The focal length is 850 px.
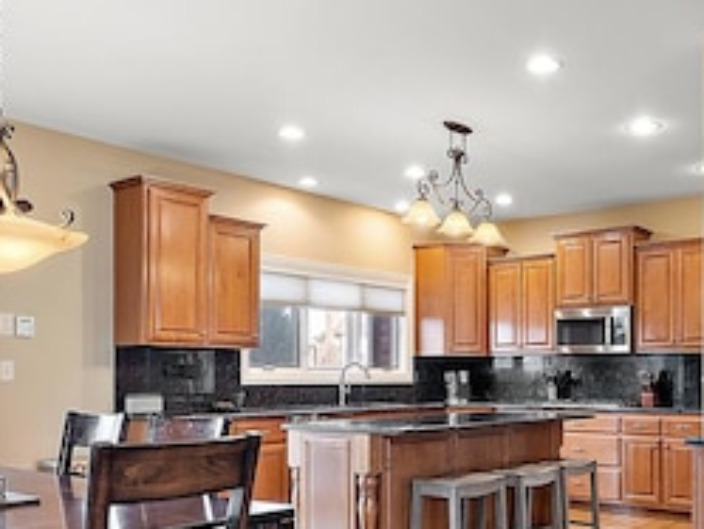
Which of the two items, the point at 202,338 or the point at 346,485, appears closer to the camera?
the point at 346,485

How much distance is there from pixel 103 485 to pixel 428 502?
9.57 ft

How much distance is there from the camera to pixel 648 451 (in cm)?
650

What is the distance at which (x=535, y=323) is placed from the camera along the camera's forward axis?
25.2 feet

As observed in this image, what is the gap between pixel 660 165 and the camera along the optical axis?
244 inches

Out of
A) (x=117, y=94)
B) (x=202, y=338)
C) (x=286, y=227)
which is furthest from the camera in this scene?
(x=286, y=227)

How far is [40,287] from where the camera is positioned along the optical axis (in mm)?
5640

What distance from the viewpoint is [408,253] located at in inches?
328

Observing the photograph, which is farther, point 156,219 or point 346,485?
point 156,219

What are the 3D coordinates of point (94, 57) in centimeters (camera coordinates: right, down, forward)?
(-121, -97, 459)

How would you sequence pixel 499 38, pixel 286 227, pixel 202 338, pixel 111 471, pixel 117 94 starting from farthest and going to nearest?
pixel 286 227
pixel 202 338
pixel 117 94
pixel 499 38
pixel 111 471

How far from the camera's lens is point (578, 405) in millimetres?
7294

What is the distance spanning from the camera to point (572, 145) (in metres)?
5.74

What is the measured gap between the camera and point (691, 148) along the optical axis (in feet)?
18.8

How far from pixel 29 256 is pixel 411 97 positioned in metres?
2.42

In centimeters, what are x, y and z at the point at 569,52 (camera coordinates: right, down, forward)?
(106, -101, 416)

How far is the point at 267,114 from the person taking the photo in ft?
17.6

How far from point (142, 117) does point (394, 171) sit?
1.89 m

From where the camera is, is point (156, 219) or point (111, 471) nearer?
point (111, 471)

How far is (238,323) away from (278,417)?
0.73m

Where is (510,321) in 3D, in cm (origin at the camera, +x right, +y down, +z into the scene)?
(150, 54, 787)

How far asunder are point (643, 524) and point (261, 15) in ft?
14.4

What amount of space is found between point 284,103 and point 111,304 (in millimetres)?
1901
